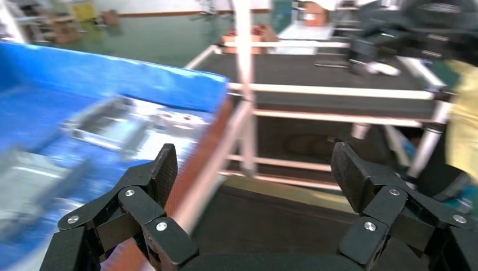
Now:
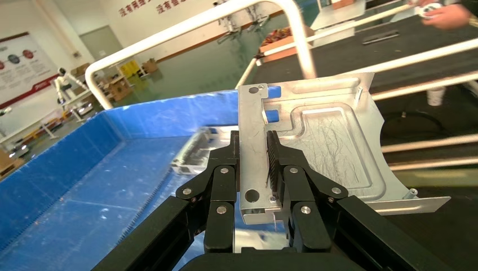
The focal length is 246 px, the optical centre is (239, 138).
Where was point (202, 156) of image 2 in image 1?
[104, 125]
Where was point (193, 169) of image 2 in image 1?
[87, 136]
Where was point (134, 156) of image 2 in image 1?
[28, 104]
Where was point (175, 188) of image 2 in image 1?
[59, 153]
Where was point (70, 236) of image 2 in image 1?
out of view
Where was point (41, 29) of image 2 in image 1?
out of view
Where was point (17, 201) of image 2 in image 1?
out of view
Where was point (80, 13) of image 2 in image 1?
out of view
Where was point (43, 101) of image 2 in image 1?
out of view
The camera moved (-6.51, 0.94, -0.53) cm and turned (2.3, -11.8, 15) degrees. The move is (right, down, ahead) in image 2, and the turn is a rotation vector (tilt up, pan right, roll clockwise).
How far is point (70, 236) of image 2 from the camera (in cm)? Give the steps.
In image 1: out of view, so can't triangulate
Depth by eye ≈ 37.0 cm
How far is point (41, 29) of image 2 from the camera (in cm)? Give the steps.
In image 1: out of view, so can't triangulate
Depth by eye ≈ 486.8 cm
